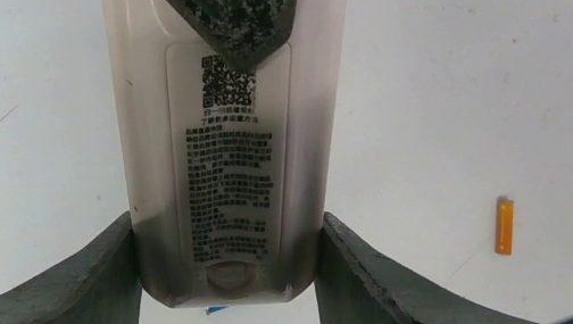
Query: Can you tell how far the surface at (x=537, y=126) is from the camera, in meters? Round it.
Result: 0.43
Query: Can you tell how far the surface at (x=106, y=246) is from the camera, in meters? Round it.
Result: 0.10
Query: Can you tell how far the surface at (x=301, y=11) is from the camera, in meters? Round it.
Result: 0.09
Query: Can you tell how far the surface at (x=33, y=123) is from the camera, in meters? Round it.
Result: 0.30
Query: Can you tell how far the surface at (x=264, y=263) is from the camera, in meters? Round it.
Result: 0.12
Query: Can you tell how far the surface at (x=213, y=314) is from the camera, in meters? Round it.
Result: 0.32
